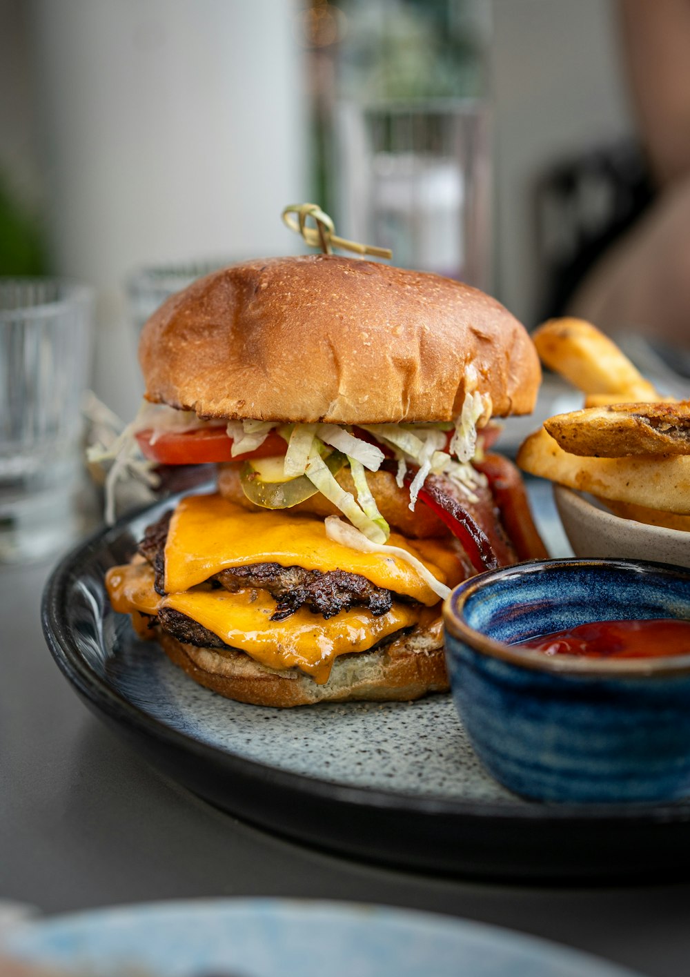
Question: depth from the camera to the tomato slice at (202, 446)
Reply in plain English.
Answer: The tomato slice at (202, 446) has a depth from the camera of 44.7 cm.

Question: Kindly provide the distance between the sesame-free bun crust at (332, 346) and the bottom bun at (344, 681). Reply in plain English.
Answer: A string stretched from the sesame-free bun crust at (332, 346) to the bottom bun at (344, 681) would measure 9.5 cm.

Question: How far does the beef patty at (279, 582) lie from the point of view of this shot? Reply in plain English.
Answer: The estimated depth of the beef patty at (279, 582) from the camera is 42.0 cm.

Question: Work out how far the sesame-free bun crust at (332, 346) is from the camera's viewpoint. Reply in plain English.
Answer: The picture puts the sesame-free bun crust at (332, 346) at a depth of 41.8 cm.

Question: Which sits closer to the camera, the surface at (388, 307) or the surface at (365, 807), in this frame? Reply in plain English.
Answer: Between the surface at (388, 307) and the surface at (365, 807), the lens is nearest to the surface at (365, 807).

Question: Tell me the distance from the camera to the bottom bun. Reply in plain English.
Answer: Judging by eye, the bottom bun is 42.0 cm from the camera.

